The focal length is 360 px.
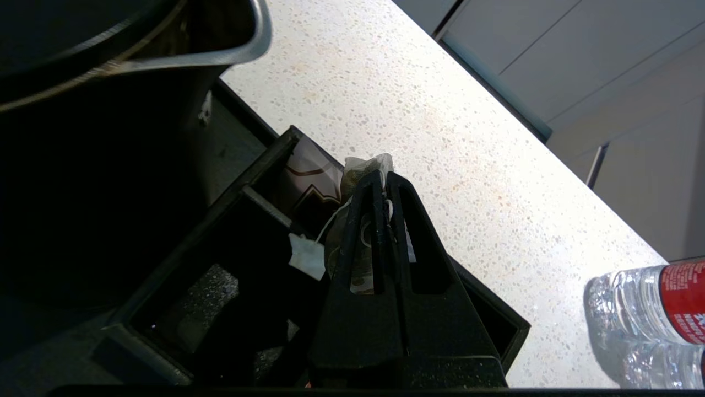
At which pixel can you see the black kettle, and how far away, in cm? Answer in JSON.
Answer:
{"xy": [82, 143], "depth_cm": 8.1}

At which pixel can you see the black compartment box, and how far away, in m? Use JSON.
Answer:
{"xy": [231, 221], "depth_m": 0.183}

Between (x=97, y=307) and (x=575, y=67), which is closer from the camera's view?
(x=97, y=307)

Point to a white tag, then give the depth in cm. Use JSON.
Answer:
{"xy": [307, 257], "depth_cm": 16.9}

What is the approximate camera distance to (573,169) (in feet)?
4.17

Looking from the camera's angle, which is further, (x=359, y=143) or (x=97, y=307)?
(x=359, y=143)

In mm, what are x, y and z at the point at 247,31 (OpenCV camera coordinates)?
(-28, -44, 93)

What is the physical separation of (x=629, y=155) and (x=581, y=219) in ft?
2.88

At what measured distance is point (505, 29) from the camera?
1.70 metres

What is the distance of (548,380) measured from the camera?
29.4 cm

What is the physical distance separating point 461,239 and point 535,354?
0.11 m

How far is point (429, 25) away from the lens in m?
1.89

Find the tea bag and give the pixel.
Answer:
(365,165)

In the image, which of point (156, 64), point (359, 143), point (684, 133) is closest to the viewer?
point (156, 64)

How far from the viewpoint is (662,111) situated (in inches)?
41.91

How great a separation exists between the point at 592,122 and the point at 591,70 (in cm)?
24.3

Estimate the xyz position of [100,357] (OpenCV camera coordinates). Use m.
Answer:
(-0.139, 0.086, 0.195)

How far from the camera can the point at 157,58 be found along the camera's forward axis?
0.08m

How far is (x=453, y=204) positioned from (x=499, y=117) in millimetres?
132

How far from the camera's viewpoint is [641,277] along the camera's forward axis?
30.7 cm

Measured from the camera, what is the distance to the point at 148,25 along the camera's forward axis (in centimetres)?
7.2
